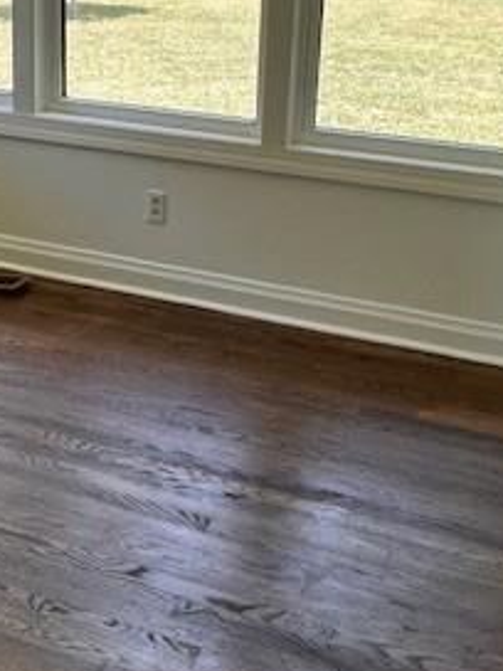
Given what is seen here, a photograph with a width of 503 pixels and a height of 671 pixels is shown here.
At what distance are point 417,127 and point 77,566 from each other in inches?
68.0

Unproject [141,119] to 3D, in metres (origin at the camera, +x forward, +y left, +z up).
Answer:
(3.34, 0.39, 0.76)

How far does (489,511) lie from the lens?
8.06 feet

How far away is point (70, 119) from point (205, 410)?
4.10 feet

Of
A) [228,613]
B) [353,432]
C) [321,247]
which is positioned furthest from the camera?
[321,247]

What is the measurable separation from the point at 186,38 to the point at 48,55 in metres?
0.53

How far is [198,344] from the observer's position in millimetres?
3196

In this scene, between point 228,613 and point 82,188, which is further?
point 82,188

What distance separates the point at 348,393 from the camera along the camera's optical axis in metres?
2.95

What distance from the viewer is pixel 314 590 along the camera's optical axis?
84.8 inches

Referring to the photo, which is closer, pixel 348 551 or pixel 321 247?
pixel 348 551

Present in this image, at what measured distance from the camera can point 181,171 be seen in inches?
130

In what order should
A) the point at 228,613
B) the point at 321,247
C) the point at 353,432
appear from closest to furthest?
the point at 228,613
the point at 353,432
the point at 321,247

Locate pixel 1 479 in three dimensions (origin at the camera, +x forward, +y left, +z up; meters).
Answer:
(2.42, 0.61, -0.34)

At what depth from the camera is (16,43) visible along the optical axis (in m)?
3.34

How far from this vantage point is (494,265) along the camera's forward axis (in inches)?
121

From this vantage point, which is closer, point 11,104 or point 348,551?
point 348,551

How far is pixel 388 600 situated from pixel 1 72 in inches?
92.5

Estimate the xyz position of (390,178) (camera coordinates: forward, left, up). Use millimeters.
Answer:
(3068, -442, 499)

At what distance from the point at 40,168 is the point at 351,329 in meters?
1.27

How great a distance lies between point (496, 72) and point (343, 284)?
84 cm

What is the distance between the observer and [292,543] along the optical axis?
7.53 feet

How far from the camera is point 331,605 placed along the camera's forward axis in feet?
6.96
